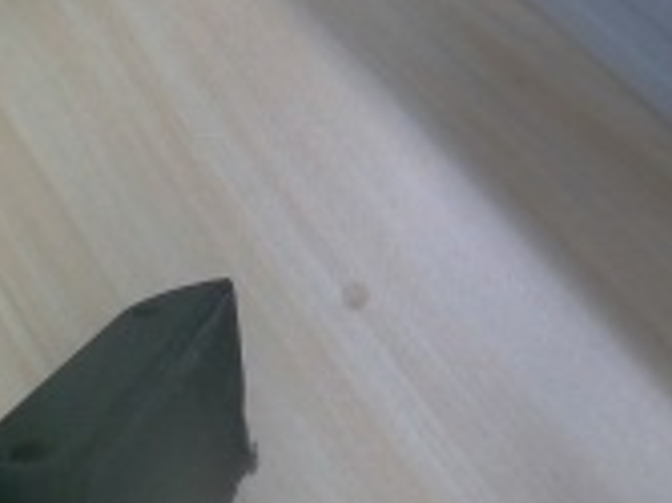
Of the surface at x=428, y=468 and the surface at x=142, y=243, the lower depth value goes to the surface at x=428, y=468.
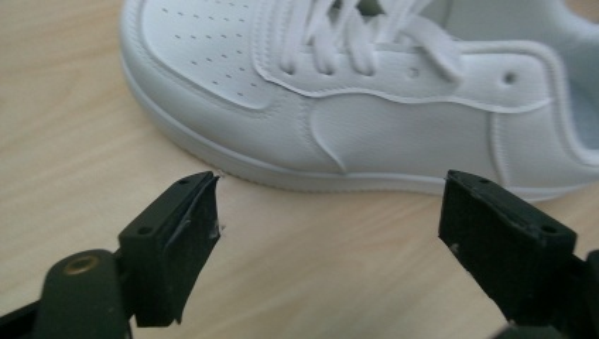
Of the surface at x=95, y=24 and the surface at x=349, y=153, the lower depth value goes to the surface at x=349, y=153.
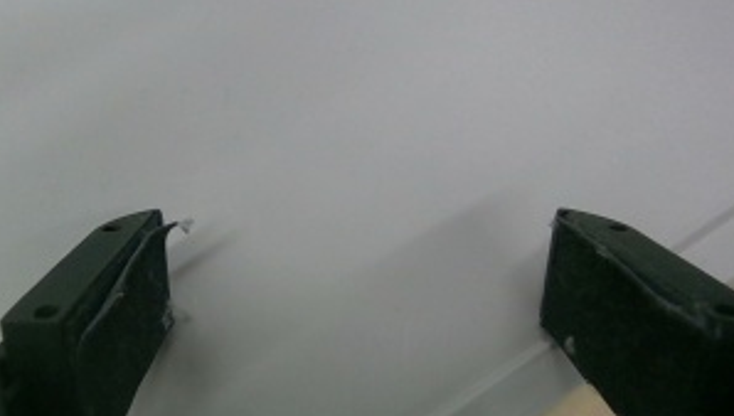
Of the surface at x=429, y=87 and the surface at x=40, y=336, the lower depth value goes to the surface at x=40, y=336.
